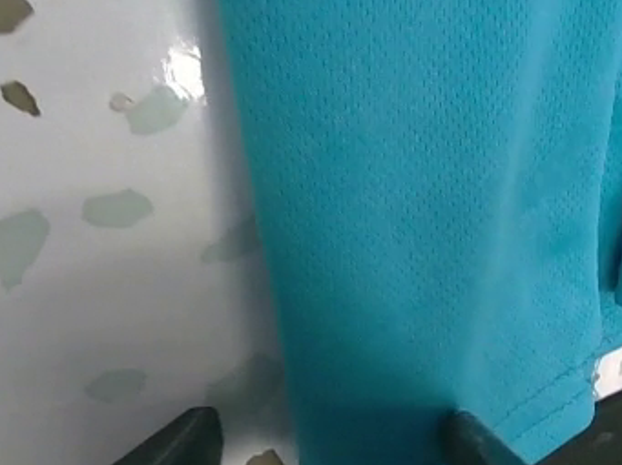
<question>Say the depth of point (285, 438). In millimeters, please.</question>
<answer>About 162 mm.</answer>
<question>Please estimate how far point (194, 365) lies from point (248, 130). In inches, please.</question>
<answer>Around 2.0 in.</answer>
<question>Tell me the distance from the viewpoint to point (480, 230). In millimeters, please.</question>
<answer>Roughly 141 mm from the viewpoint.</answer>
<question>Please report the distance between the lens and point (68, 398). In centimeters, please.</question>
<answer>Somewhere near 13.6 cm.</answer>
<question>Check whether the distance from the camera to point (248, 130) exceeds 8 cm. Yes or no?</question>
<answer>yes</answer>
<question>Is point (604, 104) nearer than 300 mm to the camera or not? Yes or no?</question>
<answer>yes</answer>
